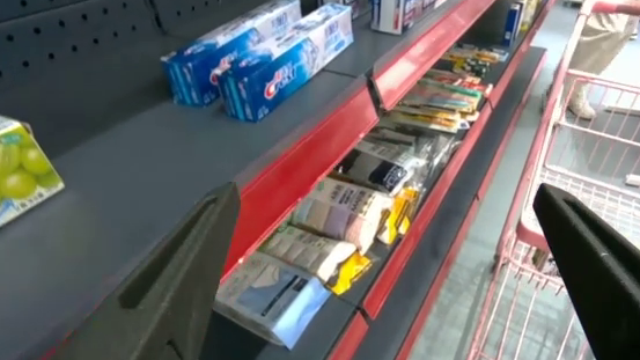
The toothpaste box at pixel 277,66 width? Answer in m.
approx. 0.047 meters
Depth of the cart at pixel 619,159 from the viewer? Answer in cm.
approx. 182.6 centimeters
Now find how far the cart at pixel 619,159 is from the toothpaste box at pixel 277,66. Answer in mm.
approx. 1995 millimeters
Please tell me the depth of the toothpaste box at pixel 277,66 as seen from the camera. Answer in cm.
approx. 32.8 centimeters
